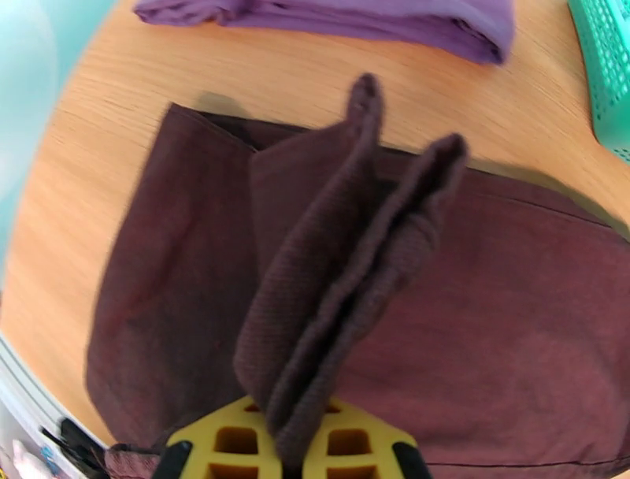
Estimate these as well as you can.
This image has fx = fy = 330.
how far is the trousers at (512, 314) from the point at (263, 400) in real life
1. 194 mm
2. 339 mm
1. 194 mm
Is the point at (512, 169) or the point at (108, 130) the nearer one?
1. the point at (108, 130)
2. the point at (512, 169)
2. the point at (512, 169)
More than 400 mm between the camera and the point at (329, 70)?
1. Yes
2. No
2. No
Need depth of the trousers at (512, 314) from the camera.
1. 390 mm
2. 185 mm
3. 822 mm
2. 185 mm
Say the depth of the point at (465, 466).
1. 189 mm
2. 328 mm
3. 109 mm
1. 189 mm
